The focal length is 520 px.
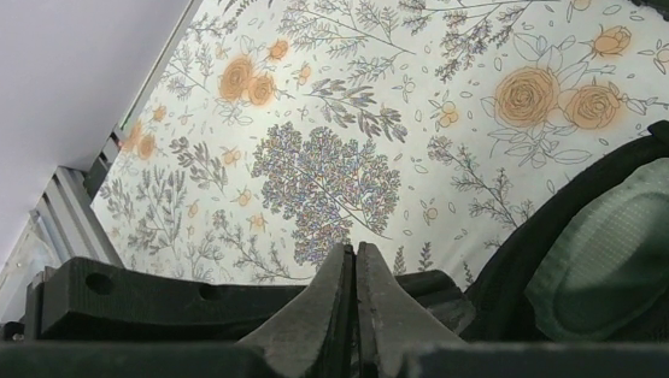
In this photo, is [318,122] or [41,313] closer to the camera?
[41,313]

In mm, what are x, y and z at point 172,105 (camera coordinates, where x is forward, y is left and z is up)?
(551, 168, 87)

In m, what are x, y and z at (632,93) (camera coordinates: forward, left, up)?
(0.278, -0.163, 0.053)

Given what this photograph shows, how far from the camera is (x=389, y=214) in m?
0.357

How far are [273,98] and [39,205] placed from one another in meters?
0.416

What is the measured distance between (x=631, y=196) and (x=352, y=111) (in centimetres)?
22.3

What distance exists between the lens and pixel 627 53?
28.4 cm

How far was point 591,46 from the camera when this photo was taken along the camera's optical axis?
0.972 feet

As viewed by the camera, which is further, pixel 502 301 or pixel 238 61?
pixel 238 61

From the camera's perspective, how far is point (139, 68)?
2.100ft

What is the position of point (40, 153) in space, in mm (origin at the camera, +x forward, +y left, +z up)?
(657, 363, 44)

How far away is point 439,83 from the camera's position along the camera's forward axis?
355 millimetres

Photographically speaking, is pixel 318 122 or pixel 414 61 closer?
pixel 414 61

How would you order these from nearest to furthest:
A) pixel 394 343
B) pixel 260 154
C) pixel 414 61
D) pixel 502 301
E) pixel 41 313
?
pixel 394 343 → pixel 41 313 → pixel 502 301 → pixel 414 61 → pixel 260 154

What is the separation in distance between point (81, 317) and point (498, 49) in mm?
290

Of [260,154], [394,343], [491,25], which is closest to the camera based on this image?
[394,343]

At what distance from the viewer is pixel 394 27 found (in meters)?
0.391

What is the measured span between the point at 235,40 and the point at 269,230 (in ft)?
0.657

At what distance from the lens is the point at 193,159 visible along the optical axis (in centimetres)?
50.9

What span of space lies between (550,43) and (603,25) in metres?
0.031

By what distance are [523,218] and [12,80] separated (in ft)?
1.866

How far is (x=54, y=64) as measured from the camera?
1.993ft

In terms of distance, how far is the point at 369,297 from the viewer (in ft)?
0.326
